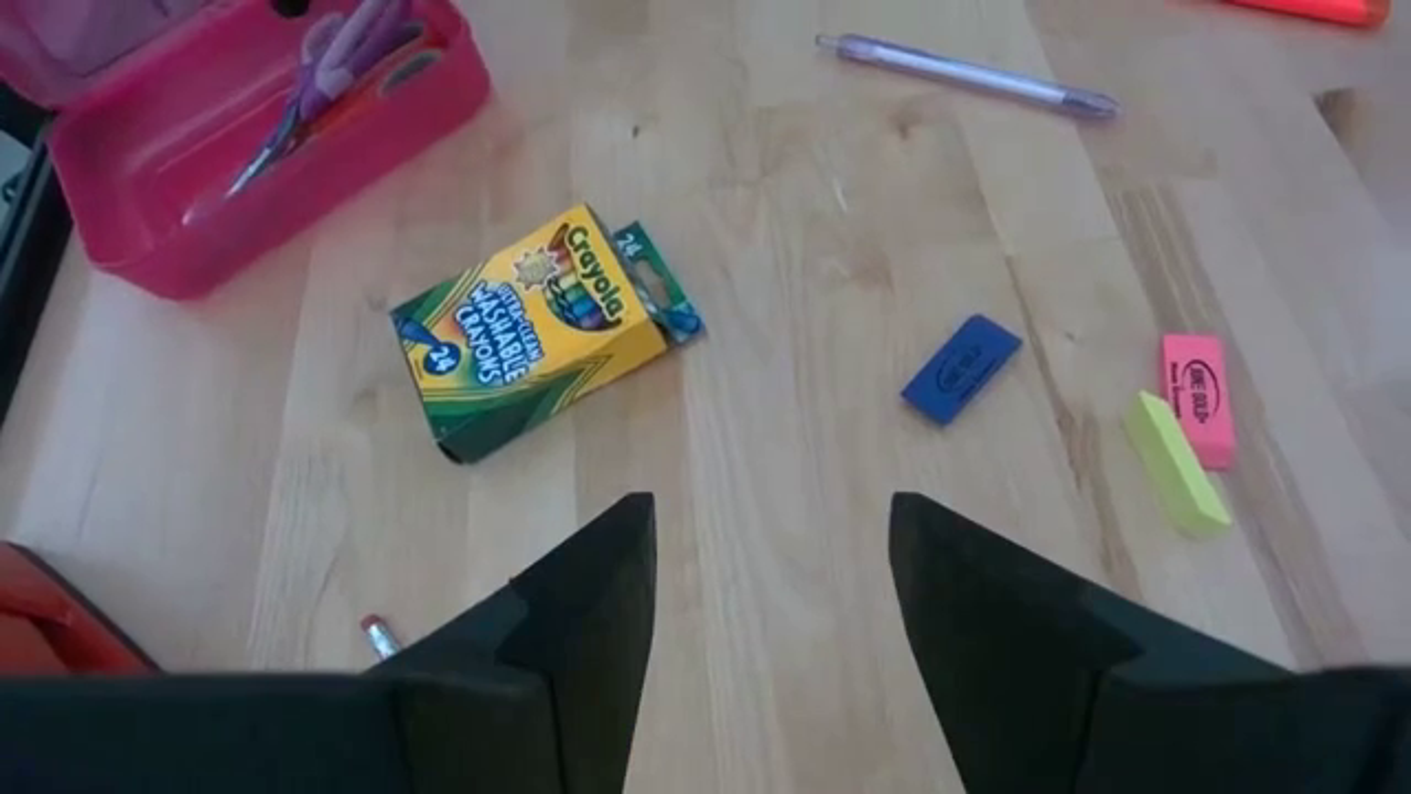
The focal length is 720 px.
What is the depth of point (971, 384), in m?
0.264
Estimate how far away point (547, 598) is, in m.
0.072
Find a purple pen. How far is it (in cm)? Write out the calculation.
Pixel: (966, 76)
Opposite edges: (816, 39), (1116, 112)
Apparent size = √((1116 - 816)² + (112 - 39)²) = 309 px
Physical size ≈ 14.2 cm
Depth = focal length · physical size / apparent size = 720 · 14.2 / 309 = 33.1 cm
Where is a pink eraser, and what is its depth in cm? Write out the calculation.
Pixel: (1196, 398)
Opposite edges: (1171, 405), (1226, 397)
Apparent size = √((1226 - 1171)² + (405 - 397)²) = 56 px
Physical size ≈ 1.8 cm
Depth = focal length · physical size / apparent size = 720 · 1.8 / 56 = 23.1 cm
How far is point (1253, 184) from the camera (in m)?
0.281
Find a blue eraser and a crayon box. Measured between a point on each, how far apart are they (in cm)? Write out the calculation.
Blue eraser: at (962, 369), depth ≈ 26.6 cm
Crayon box: at (541, 331), depth ≈ 28.1 cm
Difference in the image plane ≈ 16.1 cm
Depth difference = 28.1 - 26.6 = 1.5 cm
Total distance = √(difference in the image plane² + depth difference²) = √(16.1² + 1.5²) = 16.2 cm
